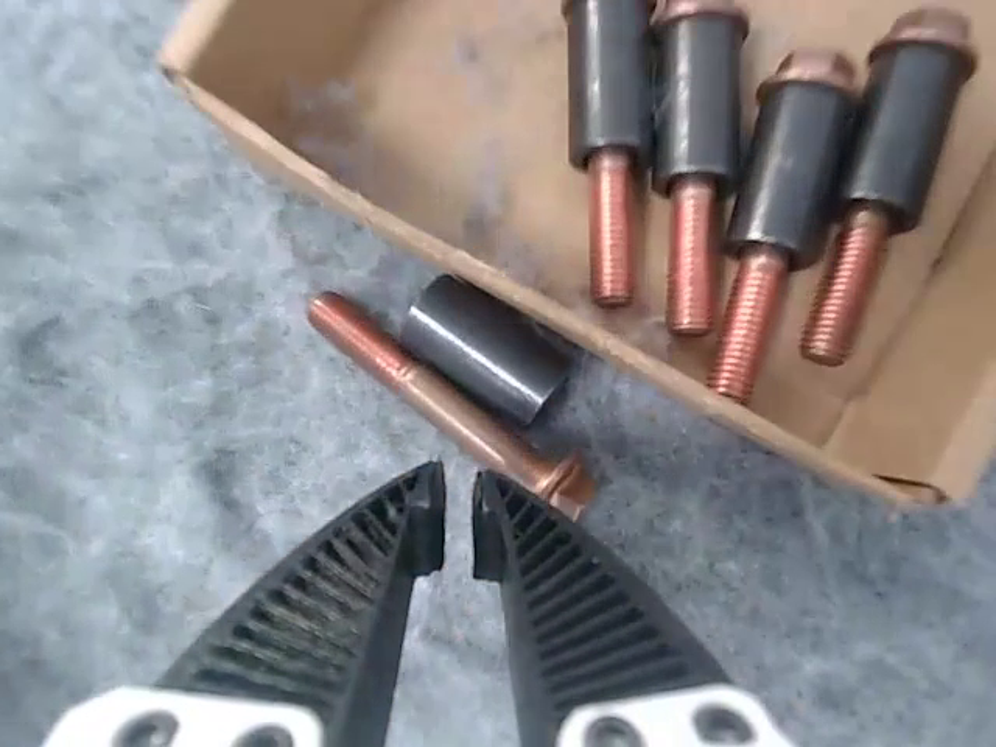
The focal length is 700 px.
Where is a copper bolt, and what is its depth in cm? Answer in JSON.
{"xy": [562, 483], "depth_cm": 14.6}
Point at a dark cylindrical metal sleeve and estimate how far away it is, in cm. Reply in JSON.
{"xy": [461, 330], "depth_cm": 14.8}
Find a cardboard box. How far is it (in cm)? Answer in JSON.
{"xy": [410, 112], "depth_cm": 17.0}
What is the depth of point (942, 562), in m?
0.144
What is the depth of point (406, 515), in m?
0.112
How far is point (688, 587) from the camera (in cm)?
14.7
